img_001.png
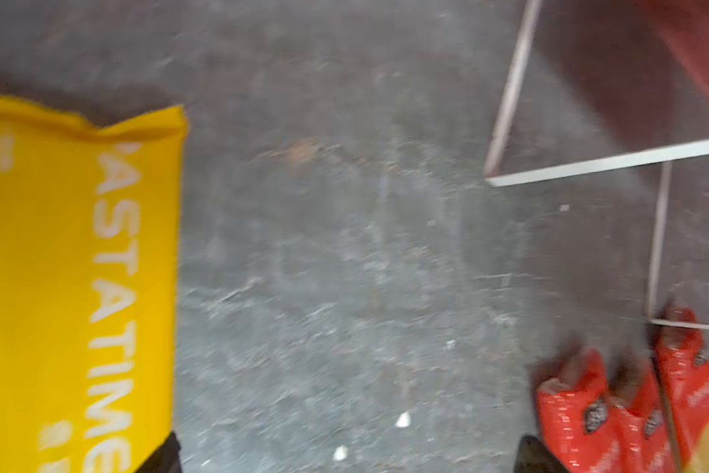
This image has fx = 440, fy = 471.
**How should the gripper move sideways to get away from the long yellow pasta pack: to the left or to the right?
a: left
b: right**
b

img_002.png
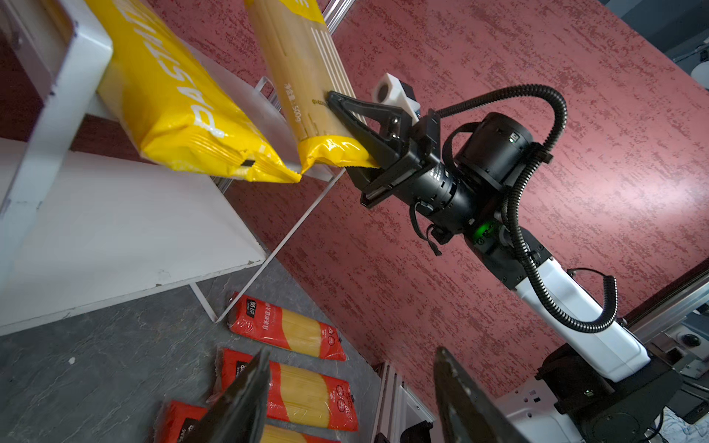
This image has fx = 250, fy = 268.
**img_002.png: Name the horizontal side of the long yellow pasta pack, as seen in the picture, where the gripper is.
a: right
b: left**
a

